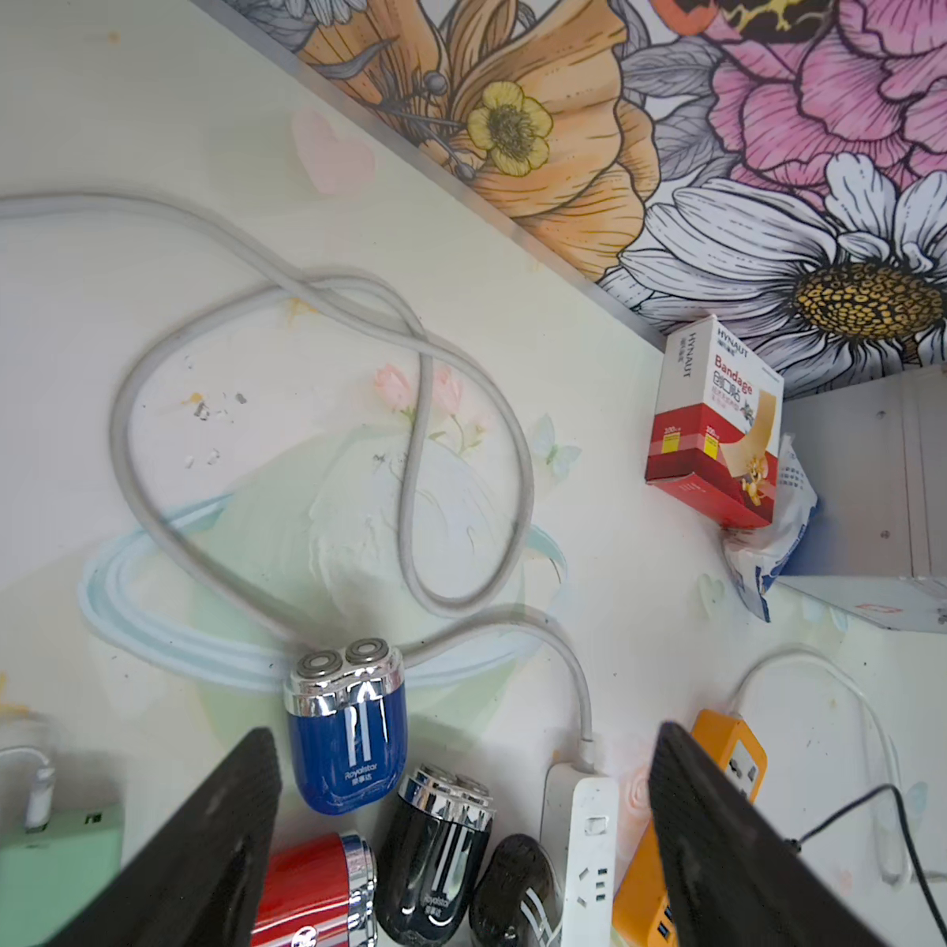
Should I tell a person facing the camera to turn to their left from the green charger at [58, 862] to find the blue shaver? yes
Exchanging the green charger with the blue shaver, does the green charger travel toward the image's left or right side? right
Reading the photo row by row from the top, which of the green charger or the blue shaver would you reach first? the blue shaver
